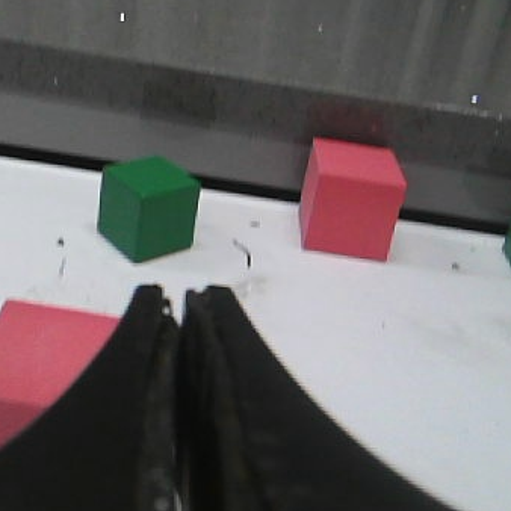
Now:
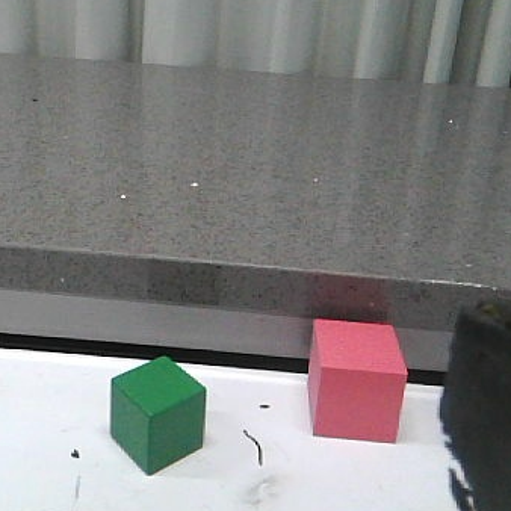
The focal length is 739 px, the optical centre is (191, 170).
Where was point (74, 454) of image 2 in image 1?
[60, 241]
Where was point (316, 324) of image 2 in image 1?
[315, 144]
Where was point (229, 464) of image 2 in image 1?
[217, 264]
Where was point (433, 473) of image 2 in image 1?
[422, 288]
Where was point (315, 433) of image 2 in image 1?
[305, 247]
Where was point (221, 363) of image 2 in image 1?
[212, 187]
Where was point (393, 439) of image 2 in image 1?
[384, 258]
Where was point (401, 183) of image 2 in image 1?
[407, 40]
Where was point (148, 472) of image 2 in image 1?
[136, 261]
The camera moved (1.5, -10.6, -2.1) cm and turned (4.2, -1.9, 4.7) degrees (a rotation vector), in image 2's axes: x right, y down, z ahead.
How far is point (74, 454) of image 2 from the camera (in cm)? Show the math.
In image 1: (60, 241)
Lens distortion: small
With the camera's turn undone = (60, 241) rotated by (-4.2, 1.9, -4.7) degrees = (92, 305)
Parallax in y = 305 - 454 = -149 px
Pixels from centre = 305 - 170 = 135 px
Depth = (focal length * move down - pixels from centre * move ahead) / parallax = (739 * (-10.6) - 135 * (-2.1)) / (-149) = (-7833.4 - (-283.5)) / (-149) = -7549.9 / (-149) = 50.7 cm
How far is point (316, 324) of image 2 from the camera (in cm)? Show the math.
In image 1: (315, 144)
Lens distortion: small
With the camera's turn undone = (315, 144) rotated by (-4.2, 1.9, -4.7) degrees = (340, 187)
Parallax in y = 187 - 324 = -137 px
Pixels from centre = 187 - 170 = 17 px
Depth = (focal length * move down - pixels from centre * move ahead) / parallax = (739 * (-10.6) - 17 * (-2.1)) / (-137) = (-7833.4 - (-35.7)) / (-137) = -7797.7 / (-137) = 56.9 cm
